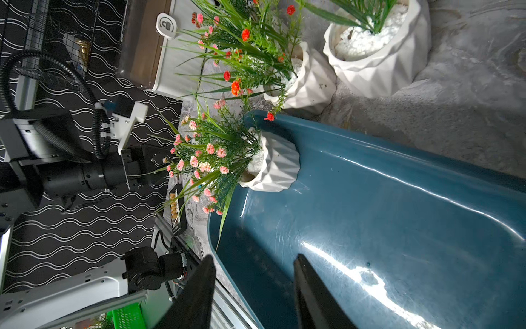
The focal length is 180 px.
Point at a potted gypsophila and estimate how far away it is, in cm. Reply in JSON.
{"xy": [389, 57], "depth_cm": 17.3}
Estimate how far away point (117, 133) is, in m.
0.321
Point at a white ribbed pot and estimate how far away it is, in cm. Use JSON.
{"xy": [375, 76], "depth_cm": 19.1}
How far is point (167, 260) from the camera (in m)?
0.497
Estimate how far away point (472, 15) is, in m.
0.185
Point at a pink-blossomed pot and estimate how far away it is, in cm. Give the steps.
Position in the image: (276, 176)
Edge pixels: (263, 191), (285, 139)
Apparent size = sqrt((285 - 263)^2 + (191 - 139)^2) = 56 px
Actual size ≈ 8.3 cm
Distance from the camera = focal length * actual size / apparent size = 180 * 8.3 / 56 = 26.7 cm
